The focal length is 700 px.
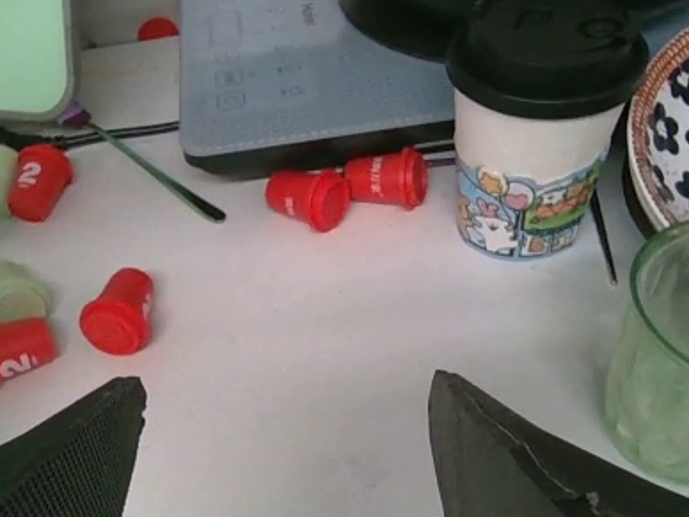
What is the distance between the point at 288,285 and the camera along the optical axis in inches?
15.41

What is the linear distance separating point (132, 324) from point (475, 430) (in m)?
0.27

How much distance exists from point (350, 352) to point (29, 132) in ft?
0.93

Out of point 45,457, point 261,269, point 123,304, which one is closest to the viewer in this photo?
point 45,457

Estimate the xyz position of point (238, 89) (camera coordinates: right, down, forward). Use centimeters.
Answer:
(-6.7, -10.5, 44.1)

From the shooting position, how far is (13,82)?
43.2 cm

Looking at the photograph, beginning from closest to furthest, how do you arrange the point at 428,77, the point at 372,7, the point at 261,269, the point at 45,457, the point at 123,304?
1. the point at 45,457
2. the point at 123,304
3. the point at 261,269
4. the point at 428,77
5. the point at 372,7

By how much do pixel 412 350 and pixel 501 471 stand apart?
0.856ft

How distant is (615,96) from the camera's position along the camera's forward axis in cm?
31.5

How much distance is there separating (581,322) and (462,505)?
0.26 metres

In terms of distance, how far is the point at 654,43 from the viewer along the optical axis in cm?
44.8

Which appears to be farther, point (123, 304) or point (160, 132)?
point (160, 132)

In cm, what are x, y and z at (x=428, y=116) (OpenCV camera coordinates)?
(4.8, -8.1, 41.2)

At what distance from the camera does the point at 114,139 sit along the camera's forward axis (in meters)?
0.49

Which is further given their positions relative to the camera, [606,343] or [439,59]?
[439,59]

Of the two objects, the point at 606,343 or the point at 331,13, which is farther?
the point at 331,13

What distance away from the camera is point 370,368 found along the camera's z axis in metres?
0.35

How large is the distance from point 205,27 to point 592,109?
291mm

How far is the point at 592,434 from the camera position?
32.2 centimetres

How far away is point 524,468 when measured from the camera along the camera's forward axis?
0.303 ft

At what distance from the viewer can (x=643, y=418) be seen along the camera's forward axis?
27.4cm

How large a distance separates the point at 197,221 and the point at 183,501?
185 millimetres

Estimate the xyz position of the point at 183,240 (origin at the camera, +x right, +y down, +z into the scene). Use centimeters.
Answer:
(-9.8, -1.1, 42.1)
